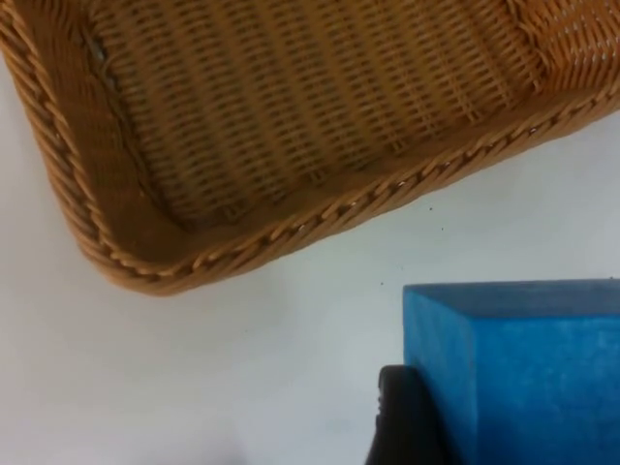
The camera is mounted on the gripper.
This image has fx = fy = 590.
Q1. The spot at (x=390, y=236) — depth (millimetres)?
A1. The depth is 324 millimetres.

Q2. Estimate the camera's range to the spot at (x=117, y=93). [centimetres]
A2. Approximately 30.9 centimetres.

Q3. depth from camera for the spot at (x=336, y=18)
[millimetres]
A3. It's roughly 332 millimetres from the lens.

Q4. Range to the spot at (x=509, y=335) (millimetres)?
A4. I'd estimate 82 millimetres.

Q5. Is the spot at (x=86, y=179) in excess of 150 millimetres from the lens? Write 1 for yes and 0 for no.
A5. 1

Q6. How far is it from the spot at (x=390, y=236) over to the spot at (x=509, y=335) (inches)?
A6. ~9.6 inches

